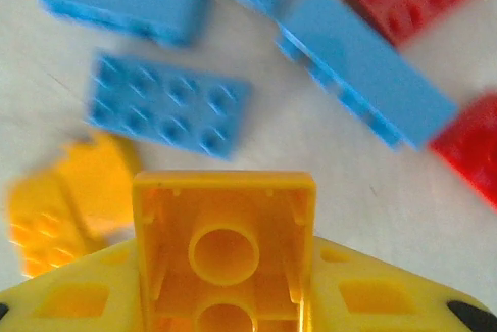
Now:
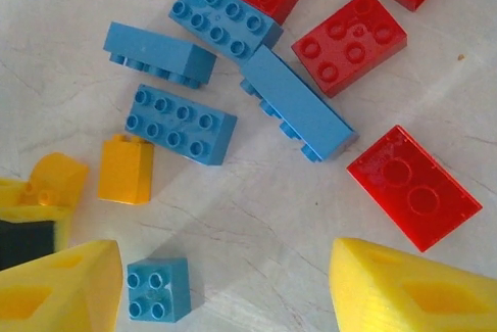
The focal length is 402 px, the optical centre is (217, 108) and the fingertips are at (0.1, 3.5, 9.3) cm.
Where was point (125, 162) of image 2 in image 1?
[106, 176]
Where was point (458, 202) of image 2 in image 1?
out of view
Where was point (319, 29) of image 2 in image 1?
out of view
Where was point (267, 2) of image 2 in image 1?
out of view
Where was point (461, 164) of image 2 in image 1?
out of view
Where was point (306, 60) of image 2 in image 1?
[371, 3]
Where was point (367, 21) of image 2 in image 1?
out of view
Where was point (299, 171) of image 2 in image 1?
[348, 152]
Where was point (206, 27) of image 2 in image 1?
out of view
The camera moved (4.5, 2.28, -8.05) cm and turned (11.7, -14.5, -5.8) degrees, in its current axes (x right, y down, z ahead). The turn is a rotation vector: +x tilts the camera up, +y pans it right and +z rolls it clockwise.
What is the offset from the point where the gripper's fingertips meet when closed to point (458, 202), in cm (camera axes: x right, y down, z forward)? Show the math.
Same point in image 1: out of view, so can't triangulate
Depth ~ 16.9 cm
Right of the camera = (x - centre x) * depth / focal length = (458 - 217) * 16.9 / 402 = 10.1 cm
Down from the camera = (y - centre y) * depth / focal length = (202 - 108) * 16.9 / 402 = 4.0 cm
Offset = (right, down, depth) - fingertips = (10.1, 4.0, 16.9) - (0.1, 3.5, 9.3) = (10.0, 0.5, 7.6) cm
Between the fingers? no
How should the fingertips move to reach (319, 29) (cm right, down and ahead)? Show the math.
Same point in image 1: out of view, so can't triangulate
Depth ~ 20.7 cm
Right of the camera = (x - centre x) * depth / focal length = (319 - 217) * 20.7 / 402 = 5.3 cm
Down from the camera = (y - centre y) * depth / focal length = (29 - 108) * 20.7 / 402 = -4.1 cm
Offset = (right, down, depth) - fingertips = (5.3, -4.1, 20.7) - (0.1, 3.5, 9.3) = (5.2, -7.6, 11.4) cm
Between the fingers? no
